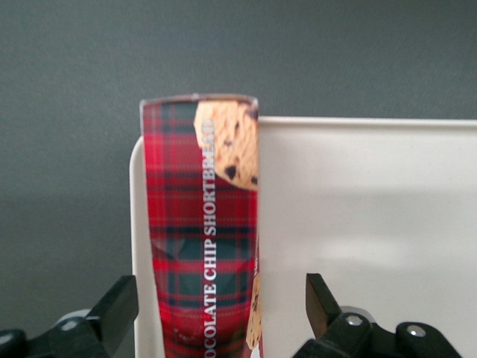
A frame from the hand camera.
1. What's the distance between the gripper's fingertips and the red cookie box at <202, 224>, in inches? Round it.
Distance is 2 inches.
